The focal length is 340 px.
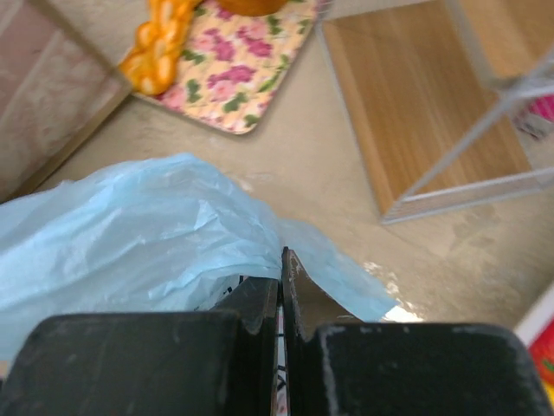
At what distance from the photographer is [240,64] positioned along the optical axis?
459 millimetres

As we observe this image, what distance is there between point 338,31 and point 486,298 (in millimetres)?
381

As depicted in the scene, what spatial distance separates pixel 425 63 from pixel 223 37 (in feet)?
0.903

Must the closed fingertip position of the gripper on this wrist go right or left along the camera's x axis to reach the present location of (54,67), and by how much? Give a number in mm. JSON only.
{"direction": "left", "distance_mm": 233}

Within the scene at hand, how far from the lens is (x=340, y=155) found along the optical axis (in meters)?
0.421

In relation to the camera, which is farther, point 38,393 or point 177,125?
point 177,125

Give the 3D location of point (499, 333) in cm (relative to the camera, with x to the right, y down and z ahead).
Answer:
(2.1, 1.2, 3.3)

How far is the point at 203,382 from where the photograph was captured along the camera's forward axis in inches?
1.18

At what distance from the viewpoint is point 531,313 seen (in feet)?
0.865

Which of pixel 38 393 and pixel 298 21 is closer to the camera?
pixel 38 393

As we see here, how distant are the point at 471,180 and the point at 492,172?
0.029 metres

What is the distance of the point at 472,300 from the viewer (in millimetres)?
367

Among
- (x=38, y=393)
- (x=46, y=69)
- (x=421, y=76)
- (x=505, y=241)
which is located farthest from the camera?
(x=421, y=76)

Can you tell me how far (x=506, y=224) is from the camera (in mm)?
388

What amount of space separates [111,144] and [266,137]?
0.201 metres

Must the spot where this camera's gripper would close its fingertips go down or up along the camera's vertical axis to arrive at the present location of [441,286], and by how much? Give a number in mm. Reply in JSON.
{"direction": "down", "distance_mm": 62}

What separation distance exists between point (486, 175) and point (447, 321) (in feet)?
1.397

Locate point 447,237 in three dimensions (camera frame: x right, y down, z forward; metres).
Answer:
(0.187, 0.027, 0.387)

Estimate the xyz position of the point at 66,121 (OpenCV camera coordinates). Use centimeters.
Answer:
(-25.4, -10.7, 39.3)

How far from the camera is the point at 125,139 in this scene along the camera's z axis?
43.8cm

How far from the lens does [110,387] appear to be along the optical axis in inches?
1.17

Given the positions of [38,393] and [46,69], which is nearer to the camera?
[38,393]

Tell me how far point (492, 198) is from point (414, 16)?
270mm

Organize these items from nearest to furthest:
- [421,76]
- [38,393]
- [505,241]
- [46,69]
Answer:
1. [38,393]
2. [46,69]
3. [505,241]
4. [421,76]

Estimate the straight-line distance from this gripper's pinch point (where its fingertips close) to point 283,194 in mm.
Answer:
263

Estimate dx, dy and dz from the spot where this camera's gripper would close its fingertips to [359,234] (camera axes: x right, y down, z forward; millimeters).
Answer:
(88, 6, 243)

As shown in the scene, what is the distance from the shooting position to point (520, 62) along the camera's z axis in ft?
0.497
